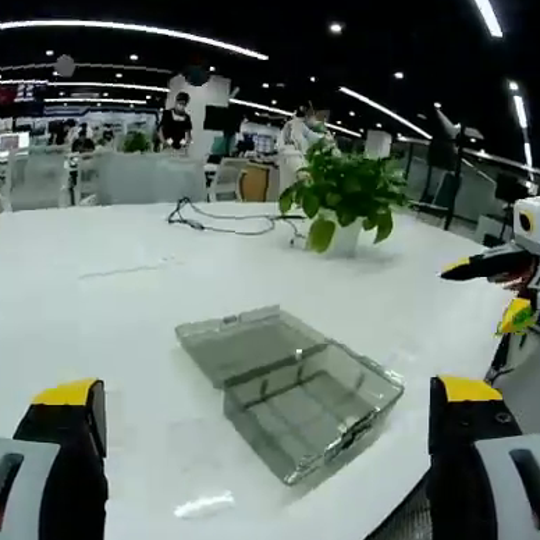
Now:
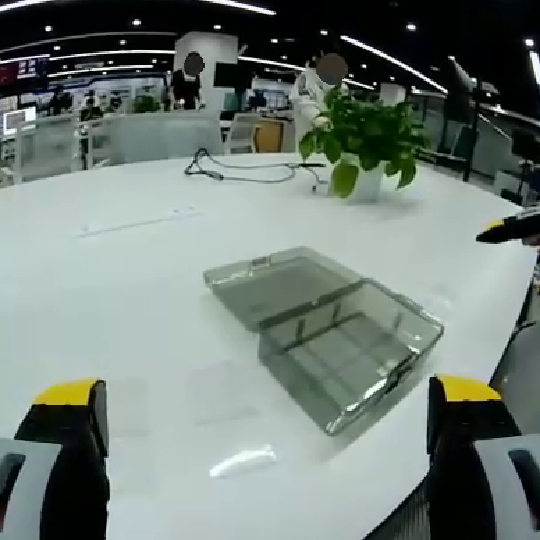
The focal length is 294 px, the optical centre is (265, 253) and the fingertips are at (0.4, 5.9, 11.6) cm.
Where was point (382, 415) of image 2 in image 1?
[337, 469]
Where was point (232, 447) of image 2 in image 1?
[195, 492]
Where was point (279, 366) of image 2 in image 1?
[242, 422]
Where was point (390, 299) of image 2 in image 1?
[353, 361]
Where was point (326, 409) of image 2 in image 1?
[283, 464]
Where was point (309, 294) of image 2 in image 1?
[276, 354]
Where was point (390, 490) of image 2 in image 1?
[345, 538]
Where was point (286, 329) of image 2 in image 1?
[249, 387]
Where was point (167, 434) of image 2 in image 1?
[136, 477]
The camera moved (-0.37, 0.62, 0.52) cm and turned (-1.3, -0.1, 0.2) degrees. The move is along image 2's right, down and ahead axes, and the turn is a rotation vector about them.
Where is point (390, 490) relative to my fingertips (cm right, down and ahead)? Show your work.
Match in image 1: (345, 538)
Lens distortion: too large to triangulate
Estimated depth ≈ 15.2 cm
Right of the camera ≈ 9.5 cm
Down from the camera ≈ 18.0 cm
Offset = (right, down, depth) - fingertips = (9.5, 18.0, 15.2) - (0.4, 5.9, 11.6) = (9.1, 12.1, 3.6) cm
If I closed now, would that point be between the fingertips? no
